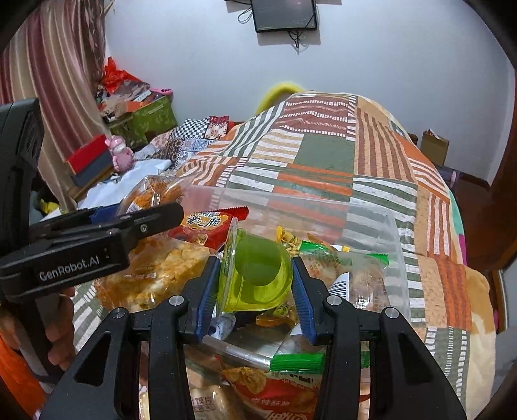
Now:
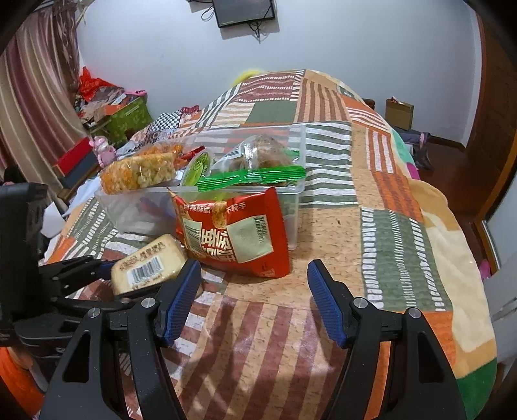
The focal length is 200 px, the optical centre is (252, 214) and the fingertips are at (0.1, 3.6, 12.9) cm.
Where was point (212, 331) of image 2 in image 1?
out of view
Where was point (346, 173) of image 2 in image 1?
[415, 266]
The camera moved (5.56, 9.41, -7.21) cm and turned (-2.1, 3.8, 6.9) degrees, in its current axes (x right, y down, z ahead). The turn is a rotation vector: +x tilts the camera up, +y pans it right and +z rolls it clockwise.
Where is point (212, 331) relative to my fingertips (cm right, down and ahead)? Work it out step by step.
Same point in image 1: out of view, so can't triangulate
Estimated depth ~ 13.8 cm
Right of the camera ~ -3.2 cm
Down from the camera ~ 9.3 cm
Offset = (right, down, depth) - fingertips = (-3.2, 9.3, 13.8) - (0.1, 3.6, 12.9) = (-3.3, 5.7, 0.9) cm
Would the fingertips close on that exact spot? no
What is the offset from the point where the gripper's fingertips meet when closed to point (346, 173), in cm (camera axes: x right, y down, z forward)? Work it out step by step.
Same point in image 1: (415, 266)
Lens distortion: too large to triangulate
Estimated depth ~ 26.4 cm
Right of the camera ~ 13.7 cm
Down from the camera ~ -6.0 cm
Offset = (right, down, depth) - fingertips = (13.7, -6.0, 26.4) - (0.1, 3.6, 12.9) = (13.6, -9.6, 13.5) cm
Would the fingertips close on that exact spot? no
